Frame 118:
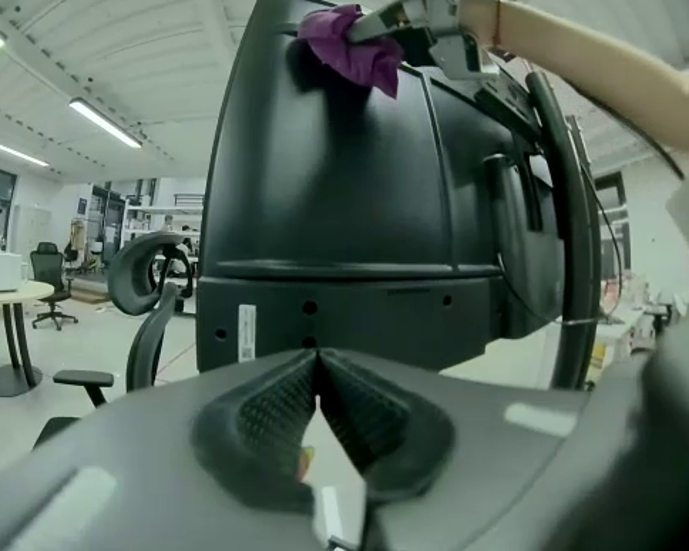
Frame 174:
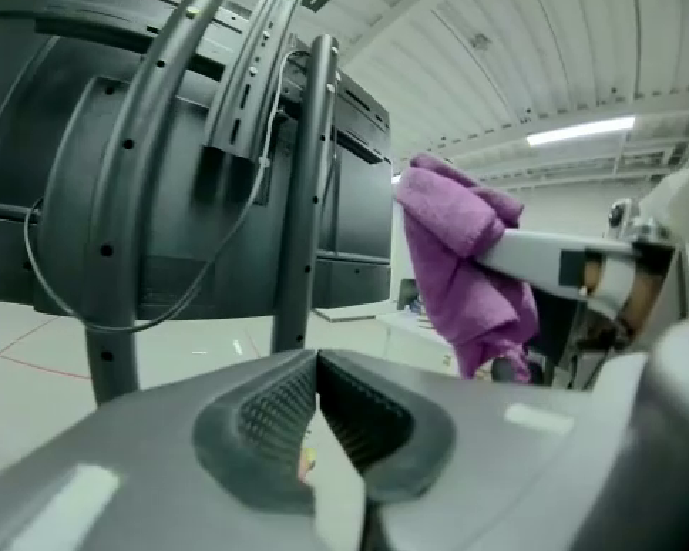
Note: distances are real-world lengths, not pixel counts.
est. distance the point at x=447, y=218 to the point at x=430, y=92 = 259.8 cm
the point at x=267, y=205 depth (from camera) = 29.7 cm
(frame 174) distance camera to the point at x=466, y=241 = 11.7 cm
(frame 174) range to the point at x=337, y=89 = 32.7 cm
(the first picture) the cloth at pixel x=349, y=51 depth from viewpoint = 18.0 cm
